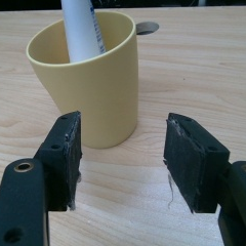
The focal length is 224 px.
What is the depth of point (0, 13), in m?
0.598
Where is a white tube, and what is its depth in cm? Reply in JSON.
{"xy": [80, 28], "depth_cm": 16.2}
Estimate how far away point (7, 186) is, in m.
0.061
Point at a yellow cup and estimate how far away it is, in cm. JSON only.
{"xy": [93, 81], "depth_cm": 15.2}
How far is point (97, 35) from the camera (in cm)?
16.9
